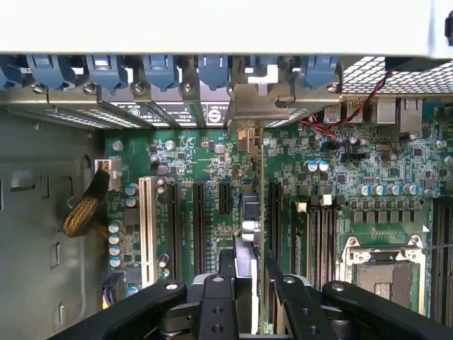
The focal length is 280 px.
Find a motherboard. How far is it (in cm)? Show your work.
Position in the image: (351, 196)
Opposite edges: (108, 210), (438, 210)
Size in pixels = 438 - 108 = 330 px
Actual size: about 27.8 cm
Distance = focal length * actual size / size in pixels = 280 * 27.8 / 330 = 23.6 cm
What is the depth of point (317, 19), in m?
0.07
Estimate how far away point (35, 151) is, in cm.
14.8
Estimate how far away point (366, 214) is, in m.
0.23
